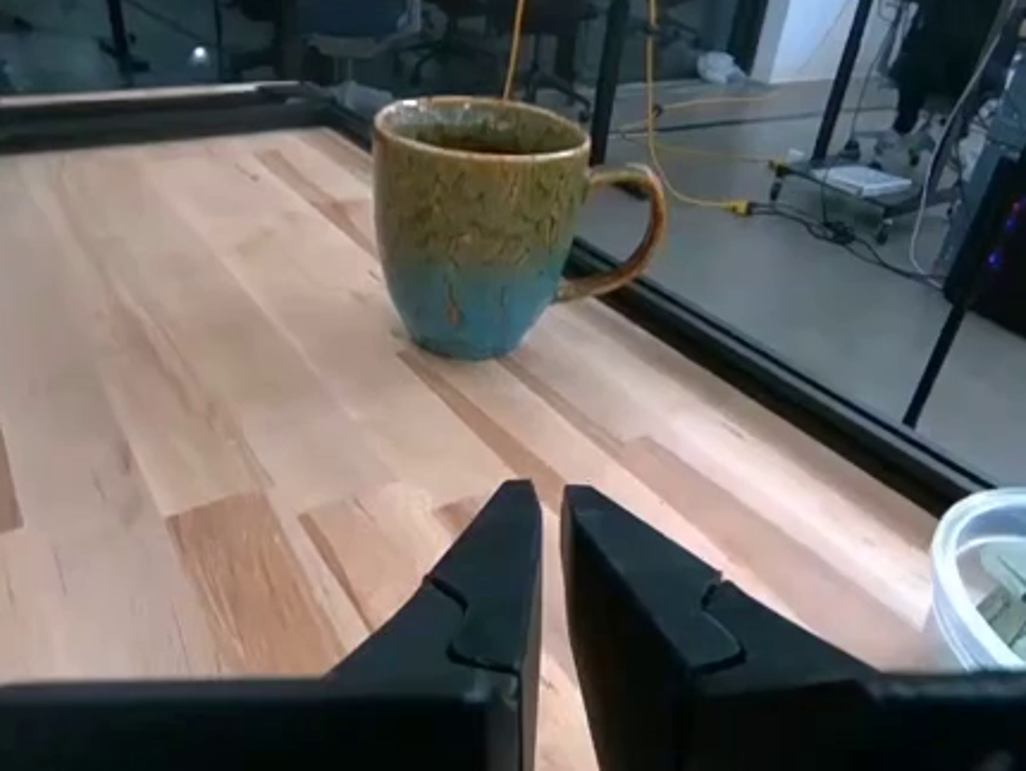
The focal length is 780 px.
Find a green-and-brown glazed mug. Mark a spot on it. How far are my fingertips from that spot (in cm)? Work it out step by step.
Where the fingertips would meet: at (562, 512), depth ≈ 10.9 cm
Green-and-brown glazed mug: at (485, 177), depth ≈ 33.1 cm
Forward = object depth − fingertip depth = 33.1 − 10.9 = 22.2 cm
Right of the fingertips ≈ -1.1 cm
Down from the fingertips ≈ -10.5 cm
Straight-line distance = √(forward² + right² + down²) = √(22.2² + (-1.1)² + (-10.5)²) = 24.6 cm
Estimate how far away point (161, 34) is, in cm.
335.8
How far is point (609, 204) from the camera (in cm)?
313.2
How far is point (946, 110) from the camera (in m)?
3.185
